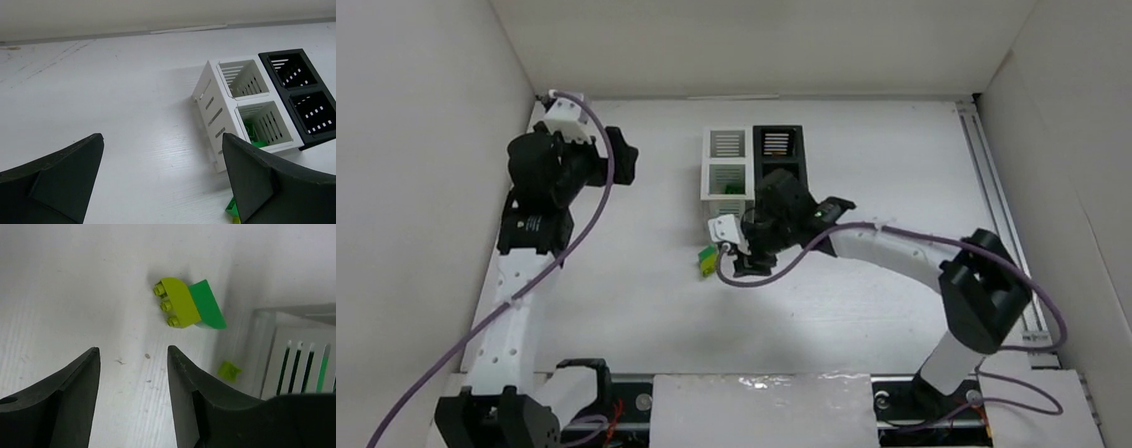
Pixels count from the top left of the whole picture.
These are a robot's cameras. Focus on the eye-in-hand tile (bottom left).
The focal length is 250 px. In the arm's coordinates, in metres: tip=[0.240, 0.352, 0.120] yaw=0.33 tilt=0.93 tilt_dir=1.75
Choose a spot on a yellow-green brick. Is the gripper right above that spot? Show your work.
Yellow-green brick: at (178, 301)
Spot straight below the gripper: (119, 344)
Offset right in the picture ≈ 0.049 m
Offset up in the picture ≈ 0.038 m
Picture right, in the arm's axes = (cos(yaw), sin(yaw)) = (cos(0.33), sin(0.33)) = (0.946, 0.324)
Picture up, in the arm's axes = (-sin(yaw), cos(yaw)) = (-0.324, 0.946)
Move = offset right · picture right + offset up · picture up = 0.049 · (0.946, 0.324) + 0.038 · (-0.324, 0.946) = (0.034, 0.052) m
Target = tip + move = (0.240, 0.352) + (0.034, 0.052) = (0.274, 0.404) m
Distance to move = √(0.034² + 0.052²) = 0.062 m
Lined up (within 0.02 m)? 0.062 ≥ 0.02, so no
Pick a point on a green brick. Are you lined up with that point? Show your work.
Green brick: at (205, 302)
Spot straight below the gripper: (119, 344)
Offset right in the picture ≈ 0.073 m
Offset up in the picture ≈ 0.037 m
Picture right, in the arm's axes = (cos(yaw), sin(yaw)) = (cos(0.33), sin(0.33)) = (0.946, 0.324)
Picture up, in the arm's axes = (-sin(yaw), cos(yaw)) = (-0.324, 0.946)
Move = offset right · picture right + offset up · picture up = 0.073 · (0.946, 0.324) + 0.037 · (-0.324, 0.946) = (0.057, 0.059) m
Target = tip + move = (0.240, 0.352) + (0.057, 0.059) = (0.297, 0.411) m
Distance to move = √(0.057² + 0.059²) = 0.082 m
Lined up (within 0.02 m)? 0.082 ≥ 0.02, so no
